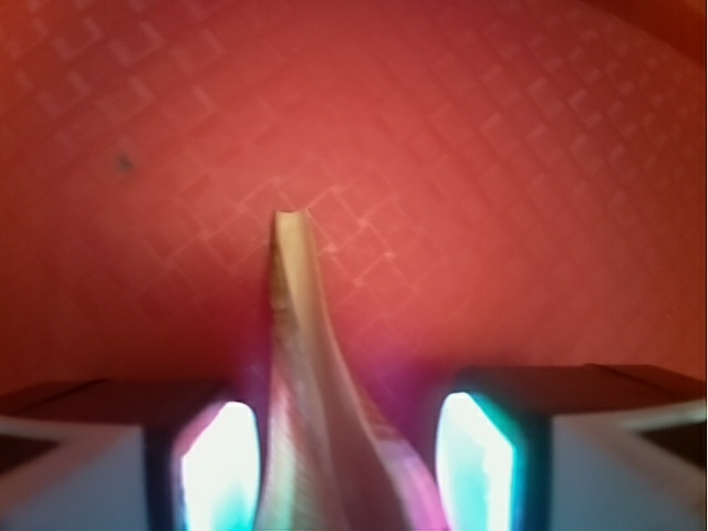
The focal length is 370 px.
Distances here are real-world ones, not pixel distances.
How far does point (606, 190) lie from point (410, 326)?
0.062m

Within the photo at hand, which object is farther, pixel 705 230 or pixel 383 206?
pixel 705 230

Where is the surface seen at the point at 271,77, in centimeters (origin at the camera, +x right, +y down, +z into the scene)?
(-1.3, -3.7, 6.9)

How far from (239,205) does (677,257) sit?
115 mm

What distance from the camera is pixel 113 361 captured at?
64 millimetres

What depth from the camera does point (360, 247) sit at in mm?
73

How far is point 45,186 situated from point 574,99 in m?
0.116

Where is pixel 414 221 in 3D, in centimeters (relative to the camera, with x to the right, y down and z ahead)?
(1.6, -1.0, 7.6)

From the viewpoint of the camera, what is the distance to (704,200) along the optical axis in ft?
0.312

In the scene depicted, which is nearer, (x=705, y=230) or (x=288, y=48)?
(x=288, y=48)

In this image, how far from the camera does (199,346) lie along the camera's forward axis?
0.220 feet

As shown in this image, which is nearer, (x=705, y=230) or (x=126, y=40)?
(x=126, y=40)

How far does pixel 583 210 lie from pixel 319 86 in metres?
0.068

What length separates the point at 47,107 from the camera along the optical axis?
0.061m

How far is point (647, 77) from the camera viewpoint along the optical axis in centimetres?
9.0

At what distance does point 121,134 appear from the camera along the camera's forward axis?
6.4cm

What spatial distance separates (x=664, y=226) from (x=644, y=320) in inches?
1.04

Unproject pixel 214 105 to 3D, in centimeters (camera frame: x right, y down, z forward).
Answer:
(-2.3, -3.1, 6.7)

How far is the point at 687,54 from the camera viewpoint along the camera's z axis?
94 mm

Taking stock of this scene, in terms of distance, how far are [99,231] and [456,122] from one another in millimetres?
74

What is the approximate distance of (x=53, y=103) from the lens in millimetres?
61
